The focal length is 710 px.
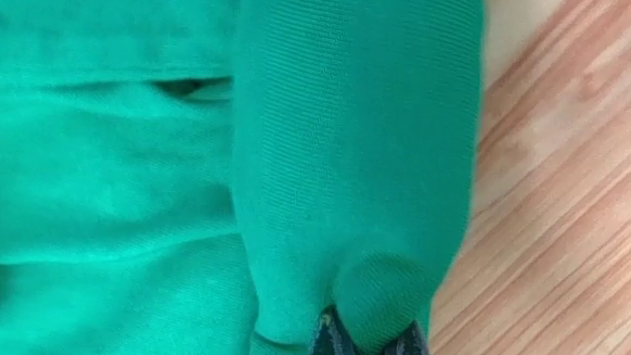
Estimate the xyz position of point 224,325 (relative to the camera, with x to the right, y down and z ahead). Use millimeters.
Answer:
(-23, 38, 178)

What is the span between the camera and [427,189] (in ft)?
0.437

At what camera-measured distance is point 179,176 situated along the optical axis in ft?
0.581

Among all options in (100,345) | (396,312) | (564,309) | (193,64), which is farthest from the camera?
(100,345)

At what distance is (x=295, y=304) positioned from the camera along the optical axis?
13.7cm

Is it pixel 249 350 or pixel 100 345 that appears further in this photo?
pixel 100 345

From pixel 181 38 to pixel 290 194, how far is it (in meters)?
0.057

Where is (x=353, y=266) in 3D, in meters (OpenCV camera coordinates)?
(0.007, 0.017, 0.130)

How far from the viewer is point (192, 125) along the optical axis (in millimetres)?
175

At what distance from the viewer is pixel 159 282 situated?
183mm

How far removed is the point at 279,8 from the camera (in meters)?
0.135

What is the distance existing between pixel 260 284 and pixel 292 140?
3.2cm

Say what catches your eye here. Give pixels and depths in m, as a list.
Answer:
- green t-shirt (84, 177): 0.187 m

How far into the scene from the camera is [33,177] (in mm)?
193

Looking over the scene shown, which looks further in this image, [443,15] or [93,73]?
[93,73]

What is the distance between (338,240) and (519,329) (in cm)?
5.2

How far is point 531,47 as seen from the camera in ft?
0.478

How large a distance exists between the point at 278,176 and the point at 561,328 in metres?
0.071
